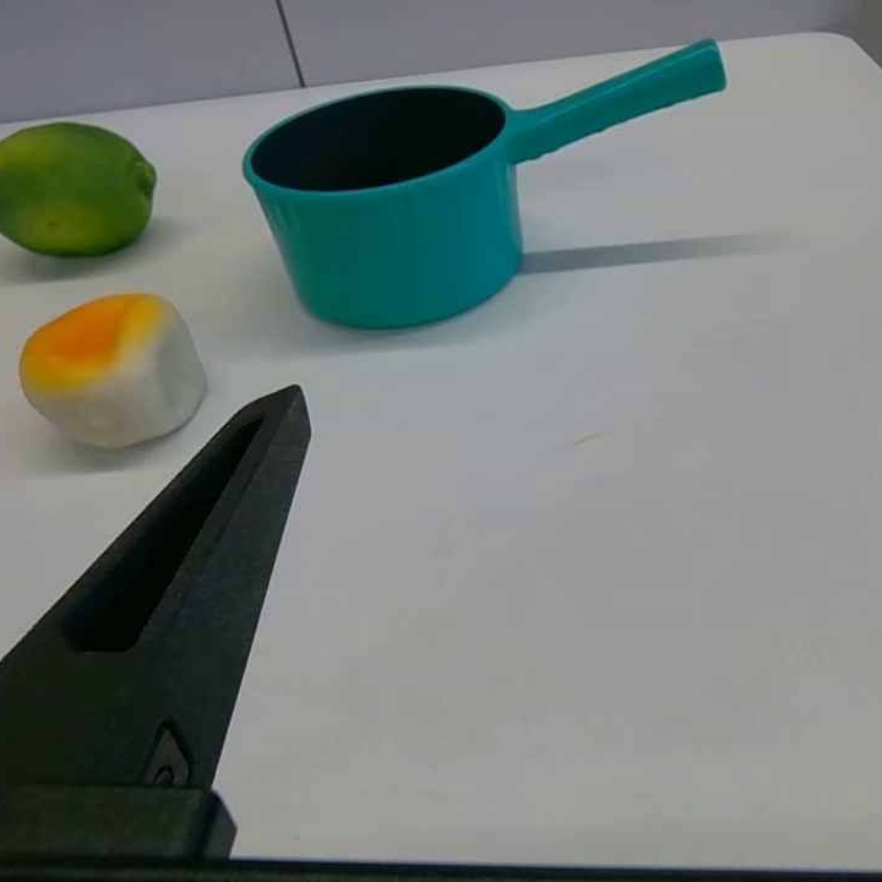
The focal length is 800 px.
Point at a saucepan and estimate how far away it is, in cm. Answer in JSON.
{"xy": [418, 249], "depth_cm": 31.1}
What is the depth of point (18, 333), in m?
0.372
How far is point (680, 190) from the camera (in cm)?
42.3
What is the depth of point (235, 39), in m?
0.574
